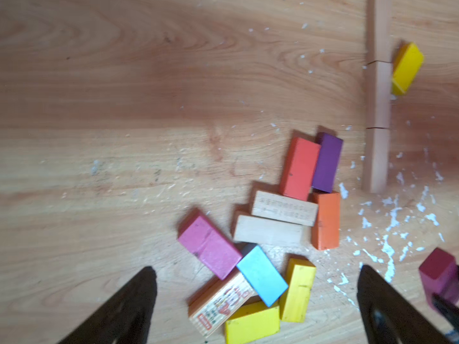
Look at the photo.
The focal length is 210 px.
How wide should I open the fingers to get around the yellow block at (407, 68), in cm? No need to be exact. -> It's about 4 cm across.
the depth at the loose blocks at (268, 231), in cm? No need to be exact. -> It's roughly 22 cm from the lens.
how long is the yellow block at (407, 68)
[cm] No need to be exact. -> Approximately 7 cm.
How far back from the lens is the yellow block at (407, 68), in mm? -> It's roughly 278 mm from the lens.
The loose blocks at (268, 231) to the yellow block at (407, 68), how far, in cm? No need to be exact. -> About 26 cm apart.
